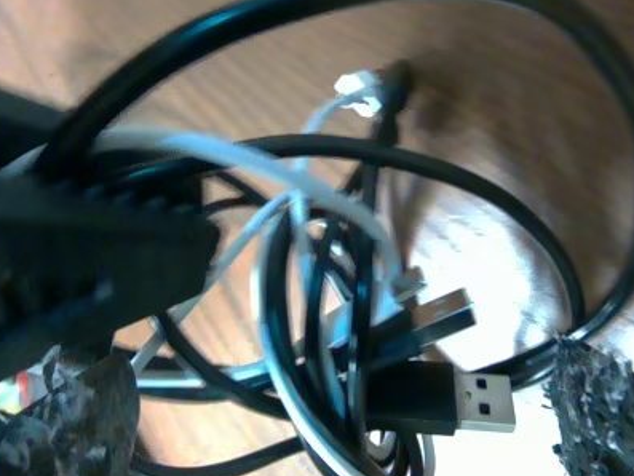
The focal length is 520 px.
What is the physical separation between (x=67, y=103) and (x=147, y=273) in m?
0.352

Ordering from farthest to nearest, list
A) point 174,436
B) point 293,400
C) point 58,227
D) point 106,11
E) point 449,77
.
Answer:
point 106,11
point 174,436
point 449,77
point 293,400
point 58,227

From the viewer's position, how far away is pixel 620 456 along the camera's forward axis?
7.0cm

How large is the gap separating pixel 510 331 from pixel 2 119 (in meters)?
0.134

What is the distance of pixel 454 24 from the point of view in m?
0.154

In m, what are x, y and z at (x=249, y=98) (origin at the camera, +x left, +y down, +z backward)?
(0.029, -0.061, -0.225)

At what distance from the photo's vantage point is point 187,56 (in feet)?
0.226

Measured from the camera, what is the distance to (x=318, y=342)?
4.12 inches

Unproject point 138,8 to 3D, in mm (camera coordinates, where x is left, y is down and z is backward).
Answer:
(101, -130, -291)

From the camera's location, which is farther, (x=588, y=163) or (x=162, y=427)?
(x=162, y=427)

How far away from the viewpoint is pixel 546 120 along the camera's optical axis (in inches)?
5.38

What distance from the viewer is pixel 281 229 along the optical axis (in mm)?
105

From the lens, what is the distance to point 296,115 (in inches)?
8.09

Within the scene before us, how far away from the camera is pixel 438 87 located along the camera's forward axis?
0.522ft

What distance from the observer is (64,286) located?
67 mm

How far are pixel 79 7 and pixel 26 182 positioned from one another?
343mm

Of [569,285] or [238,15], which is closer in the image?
[238,15]

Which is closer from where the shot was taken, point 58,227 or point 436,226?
point 58,227

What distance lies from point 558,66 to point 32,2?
1.413ft

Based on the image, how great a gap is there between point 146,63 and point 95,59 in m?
0.307

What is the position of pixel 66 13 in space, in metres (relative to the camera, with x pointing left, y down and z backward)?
(0.178, -0.160, -0.364)

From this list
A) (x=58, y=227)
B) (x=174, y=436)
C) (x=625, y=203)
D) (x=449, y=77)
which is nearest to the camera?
(x=58, y=227)

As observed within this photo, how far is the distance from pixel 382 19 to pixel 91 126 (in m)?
0.129
